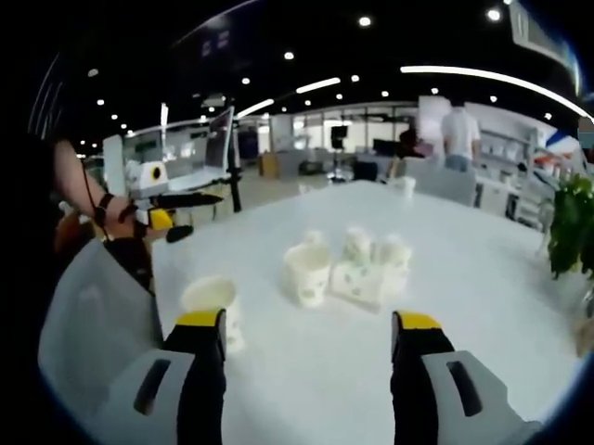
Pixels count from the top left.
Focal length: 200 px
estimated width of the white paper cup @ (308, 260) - 61 millimetres
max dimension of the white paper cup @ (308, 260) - 101 millimetres
